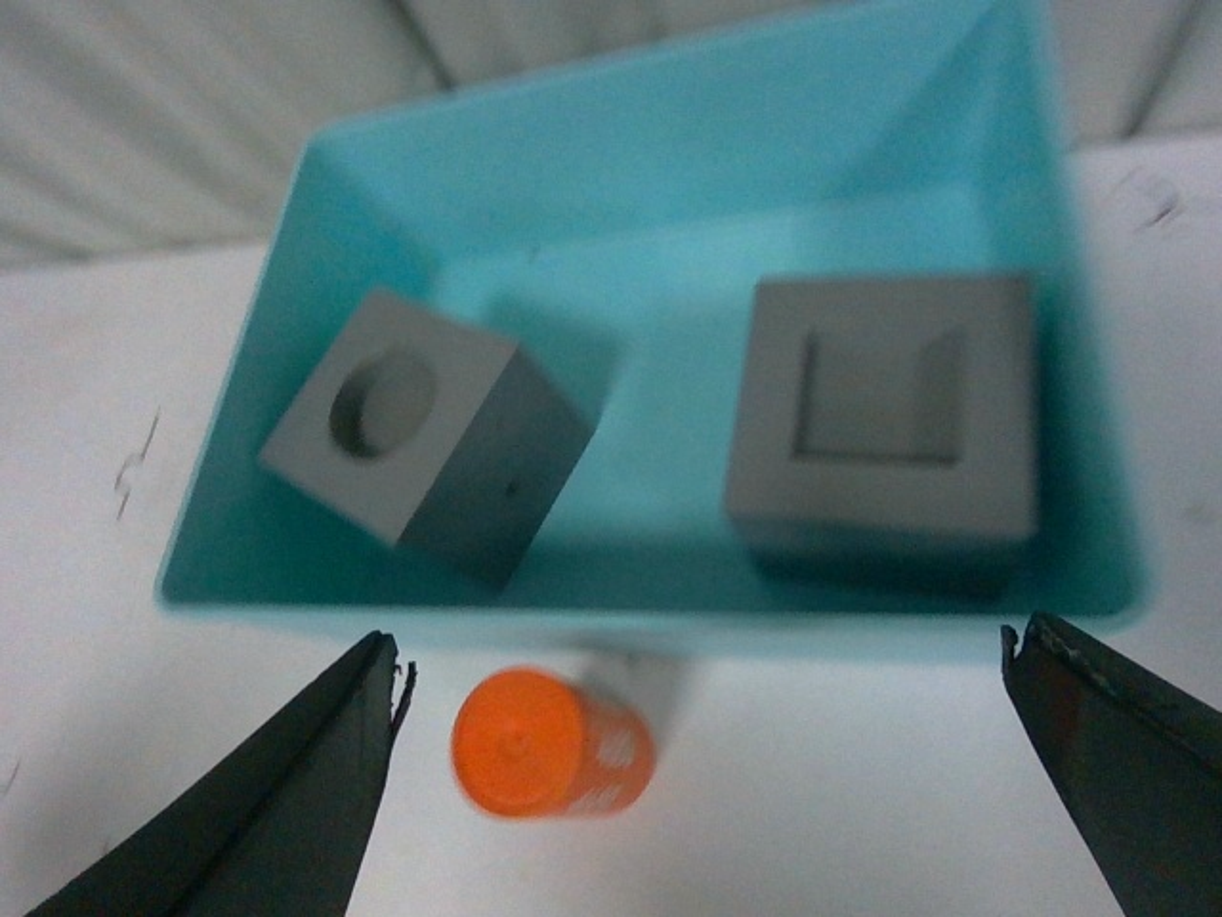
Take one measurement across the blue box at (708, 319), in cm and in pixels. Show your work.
Actual span ≈ 31.3 cm
Edge pixels: (242, 340), (1090, 302)
Apparent span = sqrt((1090 - 242)^2 + (340 - 302)^2) = 849 px
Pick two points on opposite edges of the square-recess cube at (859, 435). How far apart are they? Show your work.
Actual span ≈ 8.9 cm
Edge pixels: (734, 435), (1035, 435)
Apparent span = 1035 - 734 = 301 px
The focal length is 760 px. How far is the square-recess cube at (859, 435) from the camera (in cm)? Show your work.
Depth = focal length * actual span / apparent span = 760 * 8.9 / 301 = 22.5 cm
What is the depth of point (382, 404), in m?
0.325
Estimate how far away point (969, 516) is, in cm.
21.7
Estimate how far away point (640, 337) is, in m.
0.380
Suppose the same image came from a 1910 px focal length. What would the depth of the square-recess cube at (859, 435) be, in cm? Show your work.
Depth = focal length * actual span / apparent span = 1910 * 8.9 / 301 = 56.5 cm
